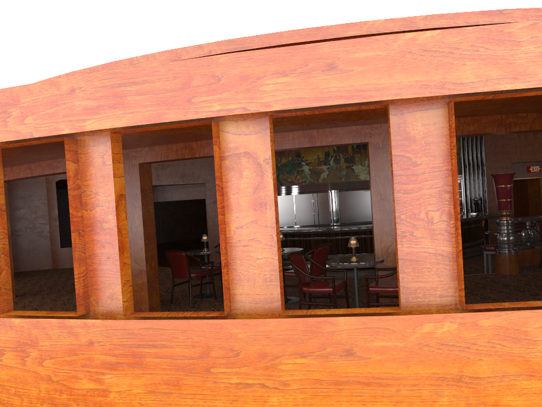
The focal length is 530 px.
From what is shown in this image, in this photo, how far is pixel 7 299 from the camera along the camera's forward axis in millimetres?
4580

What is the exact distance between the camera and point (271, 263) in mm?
3942

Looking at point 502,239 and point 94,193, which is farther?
point 502,239

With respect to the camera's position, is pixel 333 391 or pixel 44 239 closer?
pixel 333 391

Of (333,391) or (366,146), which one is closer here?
(333,391)

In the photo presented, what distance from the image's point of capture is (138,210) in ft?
23.2

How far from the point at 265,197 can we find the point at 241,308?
0.87 m

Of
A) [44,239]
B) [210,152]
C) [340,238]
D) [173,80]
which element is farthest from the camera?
[44,239]

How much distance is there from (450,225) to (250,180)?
148 cm

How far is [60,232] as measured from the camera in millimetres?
23144

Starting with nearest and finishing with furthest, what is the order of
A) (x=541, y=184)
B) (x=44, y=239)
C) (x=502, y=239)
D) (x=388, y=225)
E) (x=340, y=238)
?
(x=388, y=225) → (x=502, y=239) → (x=340, y=238) → (x=44, y=239) → (x=541, y=184)

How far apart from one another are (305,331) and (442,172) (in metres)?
1.49

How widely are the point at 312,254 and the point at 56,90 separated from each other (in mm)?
3866

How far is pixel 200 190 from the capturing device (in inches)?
620

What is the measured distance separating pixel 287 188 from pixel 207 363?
12.0 metres

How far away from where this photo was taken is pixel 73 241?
166 inches

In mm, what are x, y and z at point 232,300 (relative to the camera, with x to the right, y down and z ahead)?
(-297, 742, 4011)

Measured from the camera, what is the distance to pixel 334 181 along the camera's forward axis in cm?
1571

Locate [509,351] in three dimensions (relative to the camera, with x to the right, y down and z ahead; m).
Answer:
(1.59, 0.99, 3.51)

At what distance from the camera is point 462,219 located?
43.4 feet

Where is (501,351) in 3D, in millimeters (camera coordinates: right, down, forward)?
(1543, 991, 3520)

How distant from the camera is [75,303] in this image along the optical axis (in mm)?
8326

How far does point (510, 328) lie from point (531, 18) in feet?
14.1
